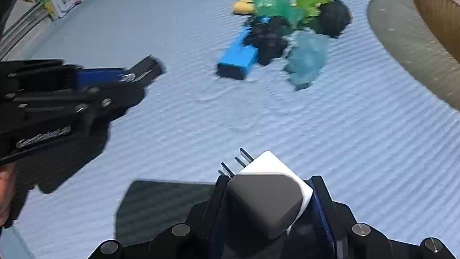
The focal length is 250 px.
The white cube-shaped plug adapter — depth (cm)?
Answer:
~9.9cm
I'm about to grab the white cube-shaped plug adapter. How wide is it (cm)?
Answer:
~3.2cm
